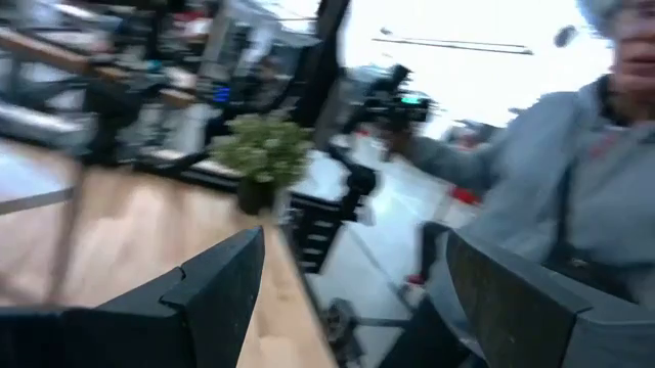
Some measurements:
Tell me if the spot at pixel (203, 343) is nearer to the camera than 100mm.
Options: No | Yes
Yes
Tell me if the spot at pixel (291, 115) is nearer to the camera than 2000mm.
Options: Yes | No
Yes
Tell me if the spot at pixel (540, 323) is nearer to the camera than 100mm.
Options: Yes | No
Yes
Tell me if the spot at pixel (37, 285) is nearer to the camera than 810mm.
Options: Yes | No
Yes
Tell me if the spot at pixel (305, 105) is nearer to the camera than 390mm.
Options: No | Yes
No
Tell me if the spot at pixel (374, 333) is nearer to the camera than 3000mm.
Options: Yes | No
Yes
